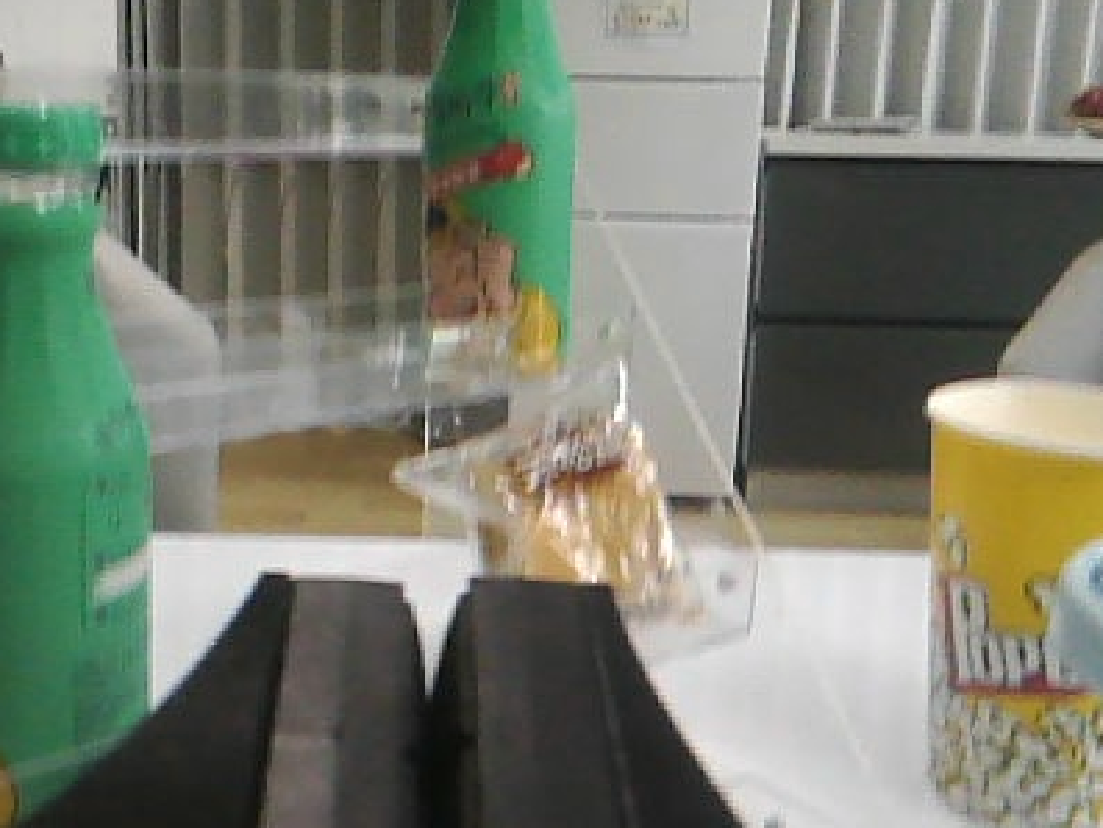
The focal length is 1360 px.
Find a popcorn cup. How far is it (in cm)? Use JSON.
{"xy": [1048, 468], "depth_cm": 56.0}
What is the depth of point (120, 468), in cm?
39.3
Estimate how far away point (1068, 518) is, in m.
0.56
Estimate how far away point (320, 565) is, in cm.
90.6
